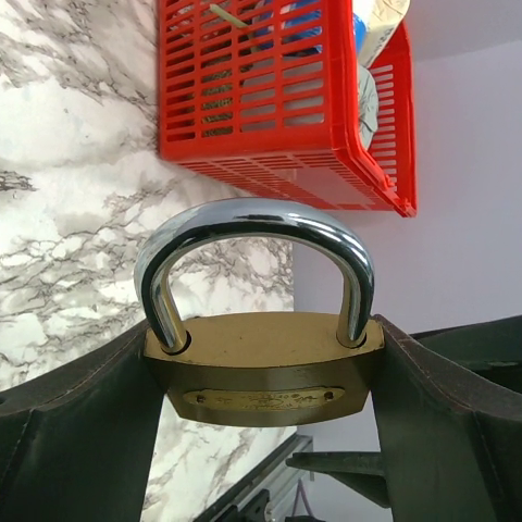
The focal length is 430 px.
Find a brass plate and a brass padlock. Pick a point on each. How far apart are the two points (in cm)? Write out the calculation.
Brass plate: at (309, 397), depth: about 11.7 cm
Brass padlock: at (260, 369), depth: about 10.9 cm
Gap across the image: about 1.6 cm
Depth gap = 11.7 - 10.9 = 0.8 cm
Straight-line distance = sqrt(gap across the image^2 + depth gap^2) = sqrt(1.6^2 + 0.8^2) = 1.8 cm
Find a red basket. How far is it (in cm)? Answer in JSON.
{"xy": [260, 120], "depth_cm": 41.3}
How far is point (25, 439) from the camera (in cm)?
6.3
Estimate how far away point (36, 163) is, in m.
0.350
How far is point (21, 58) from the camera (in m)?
0.340
